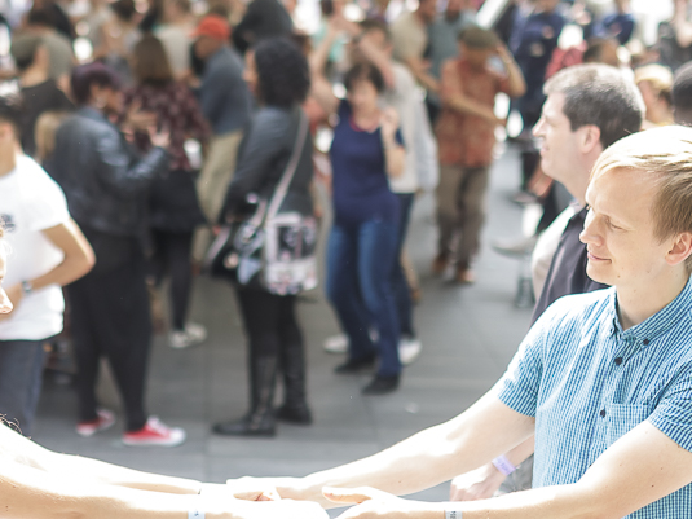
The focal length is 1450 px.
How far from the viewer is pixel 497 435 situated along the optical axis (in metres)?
2.77

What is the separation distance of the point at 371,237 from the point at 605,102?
3.97 metres

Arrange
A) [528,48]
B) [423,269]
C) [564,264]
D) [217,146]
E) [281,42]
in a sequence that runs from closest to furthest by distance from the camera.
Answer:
[564,264], [281,42], [217,146], [423,269], [528,48]

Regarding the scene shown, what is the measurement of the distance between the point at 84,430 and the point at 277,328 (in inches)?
41.2

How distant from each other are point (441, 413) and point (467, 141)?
9.70 ft

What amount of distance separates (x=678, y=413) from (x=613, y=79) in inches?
59.7

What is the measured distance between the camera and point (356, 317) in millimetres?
8047

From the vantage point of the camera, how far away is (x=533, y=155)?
12.5m

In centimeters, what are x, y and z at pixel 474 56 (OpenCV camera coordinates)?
(85, -138, 1005)

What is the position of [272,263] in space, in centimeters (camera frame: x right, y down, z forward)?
(-35, 2, 678)

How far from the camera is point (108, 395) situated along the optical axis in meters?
7.52

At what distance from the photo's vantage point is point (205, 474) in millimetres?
6283

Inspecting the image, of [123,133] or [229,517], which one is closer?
[229,517]

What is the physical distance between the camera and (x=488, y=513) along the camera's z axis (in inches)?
93.7

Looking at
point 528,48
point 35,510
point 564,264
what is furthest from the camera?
point 528,48

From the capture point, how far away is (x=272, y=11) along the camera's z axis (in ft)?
35.6

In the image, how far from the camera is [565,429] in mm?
2573

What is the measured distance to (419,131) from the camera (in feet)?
29.7

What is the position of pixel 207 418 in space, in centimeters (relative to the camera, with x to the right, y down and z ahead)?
(-68, 79, 715)

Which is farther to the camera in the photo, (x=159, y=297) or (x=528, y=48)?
(x=528, y=48)

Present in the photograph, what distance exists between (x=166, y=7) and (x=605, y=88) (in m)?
8.13

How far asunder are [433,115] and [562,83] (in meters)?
9.53
